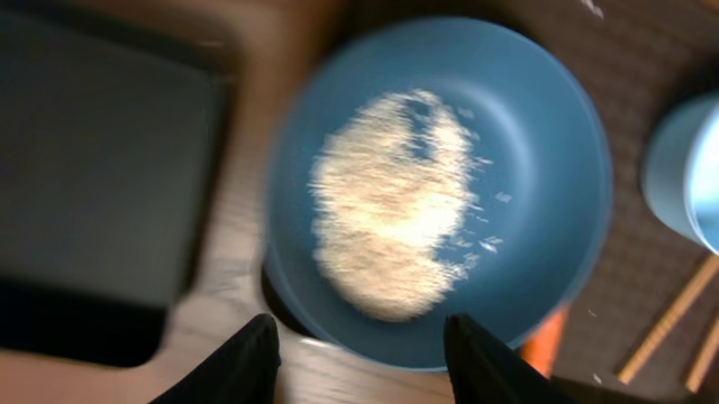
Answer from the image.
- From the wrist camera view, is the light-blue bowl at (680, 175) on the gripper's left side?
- no
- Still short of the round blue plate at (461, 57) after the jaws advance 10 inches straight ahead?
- no
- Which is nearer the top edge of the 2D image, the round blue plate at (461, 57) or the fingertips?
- the round blue plate at (461, 57)
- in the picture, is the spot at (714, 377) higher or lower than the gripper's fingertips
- lower
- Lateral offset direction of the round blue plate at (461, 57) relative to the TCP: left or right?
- right
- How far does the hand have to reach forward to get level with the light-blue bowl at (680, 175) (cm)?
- roughly 14.4 centimetres
